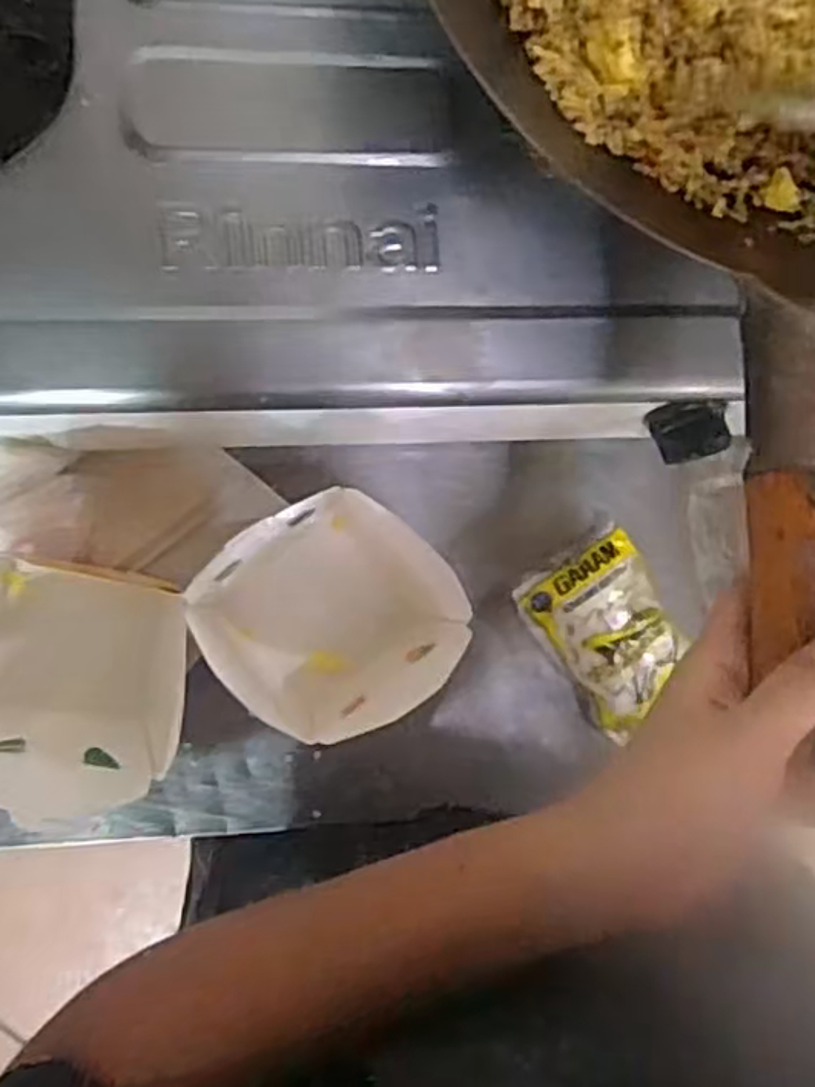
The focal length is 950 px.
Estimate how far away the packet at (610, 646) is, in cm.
57.1
